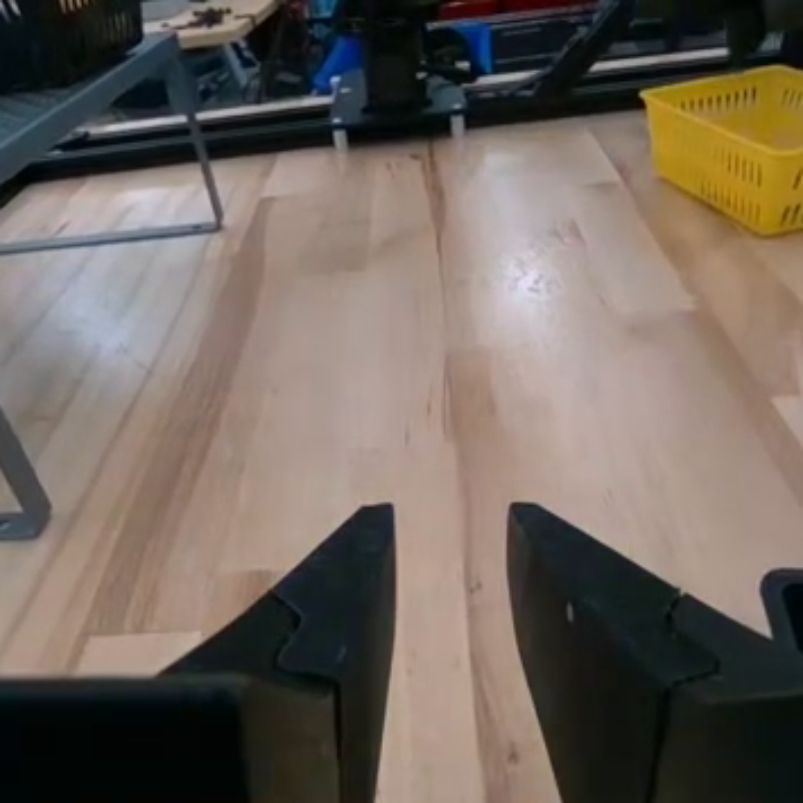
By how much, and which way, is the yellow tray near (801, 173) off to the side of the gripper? 0.220 metres to the right
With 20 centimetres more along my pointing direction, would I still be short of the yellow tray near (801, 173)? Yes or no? Yes
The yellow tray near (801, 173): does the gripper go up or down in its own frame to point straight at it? Up
